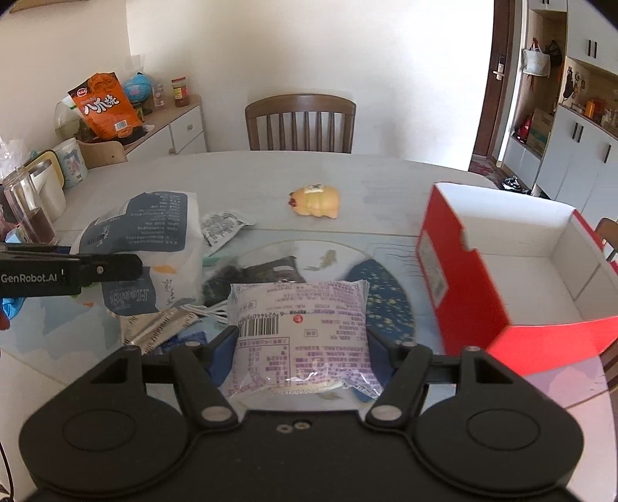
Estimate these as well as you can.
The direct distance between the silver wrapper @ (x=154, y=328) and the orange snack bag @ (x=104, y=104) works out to 730 mm.
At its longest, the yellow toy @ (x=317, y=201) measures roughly 77 mm.
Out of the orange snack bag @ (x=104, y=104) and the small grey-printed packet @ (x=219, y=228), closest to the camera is the small grey-printed packet.
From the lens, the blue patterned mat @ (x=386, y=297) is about 323 mm away.
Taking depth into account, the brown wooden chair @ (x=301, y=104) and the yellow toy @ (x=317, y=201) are 827 mm apart.
